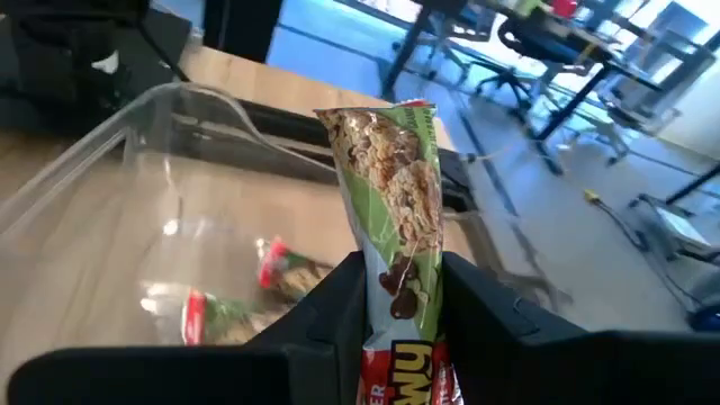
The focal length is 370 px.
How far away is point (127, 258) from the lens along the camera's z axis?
0.235 m

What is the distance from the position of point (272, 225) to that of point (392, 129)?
0.721 feet

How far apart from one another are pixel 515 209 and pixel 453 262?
2.218 metres

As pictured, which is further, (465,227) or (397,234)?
(465,227)

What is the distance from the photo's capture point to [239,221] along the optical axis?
0.953ft

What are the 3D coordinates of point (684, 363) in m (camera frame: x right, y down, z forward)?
(0.031, 0.016, 0.035)

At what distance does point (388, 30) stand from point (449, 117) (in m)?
1.067

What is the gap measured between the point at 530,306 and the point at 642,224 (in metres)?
3.379

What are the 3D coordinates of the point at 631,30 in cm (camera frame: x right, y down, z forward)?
(236.7, -154.7, 323.2)

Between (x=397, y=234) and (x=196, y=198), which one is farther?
(x=196, y=198)

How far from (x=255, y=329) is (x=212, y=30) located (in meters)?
0.520

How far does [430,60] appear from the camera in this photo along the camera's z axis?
3119mm

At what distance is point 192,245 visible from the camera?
26.1 cm

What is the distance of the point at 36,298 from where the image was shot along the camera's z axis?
0.200 metres

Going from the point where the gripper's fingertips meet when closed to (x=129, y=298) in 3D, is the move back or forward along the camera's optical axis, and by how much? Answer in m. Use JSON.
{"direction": "forward", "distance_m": 0.111}

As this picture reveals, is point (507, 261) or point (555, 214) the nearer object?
point (507, 261)

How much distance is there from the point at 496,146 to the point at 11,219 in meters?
2.659

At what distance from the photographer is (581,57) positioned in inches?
82.80

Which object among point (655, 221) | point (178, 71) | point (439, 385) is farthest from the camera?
point (655, 221)

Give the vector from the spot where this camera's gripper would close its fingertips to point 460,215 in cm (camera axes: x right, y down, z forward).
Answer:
(9.3, -0.6, 29.5)

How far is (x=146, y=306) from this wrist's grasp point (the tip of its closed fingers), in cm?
18.9

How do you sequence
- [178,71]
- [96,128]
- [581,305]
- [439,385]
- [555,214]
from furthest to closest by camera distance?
1. [555,214]
2. [581,305]
3. [178,71]
4. [96,128]
5. [439,385]

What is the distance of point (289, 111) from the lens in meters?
0.385

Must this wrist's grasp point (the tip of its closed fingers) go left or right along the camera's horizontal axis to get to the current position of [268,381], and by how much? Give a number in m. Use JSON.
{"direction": "left", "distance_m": 0.020}

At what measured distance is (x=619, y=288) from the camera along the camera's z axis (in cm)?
205.1

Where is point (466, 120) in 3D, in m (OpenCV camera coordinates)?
(0.727, -0.606, 2.670)

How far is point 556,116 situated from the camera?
2.860 m
